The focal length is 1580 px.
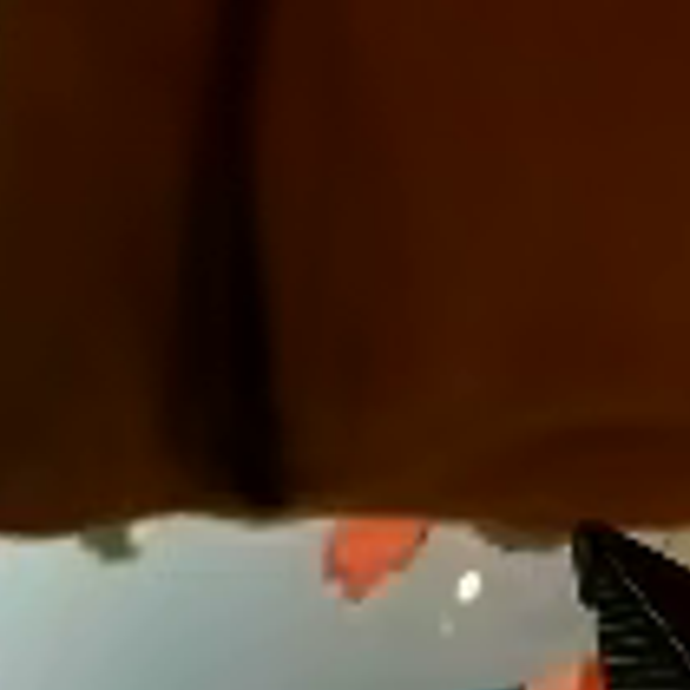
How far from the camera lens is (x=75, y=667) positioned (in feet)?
0.703

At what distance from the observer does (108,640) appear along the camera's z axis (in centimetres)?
21.7

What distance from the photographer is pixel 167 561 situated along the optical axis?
220mm

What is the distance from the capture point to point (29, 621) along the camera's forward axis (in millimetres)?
206
